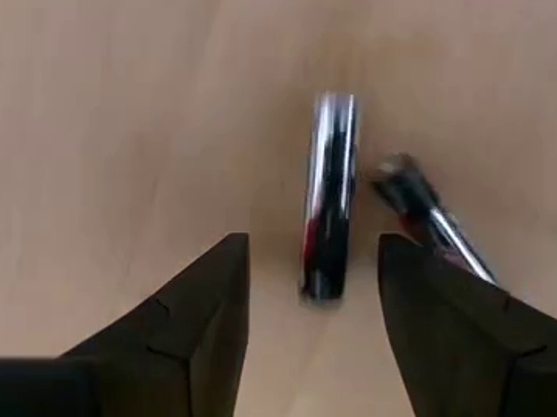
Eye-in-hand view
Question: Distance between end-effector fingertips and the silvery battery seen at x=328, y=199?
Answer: around 0.6 in

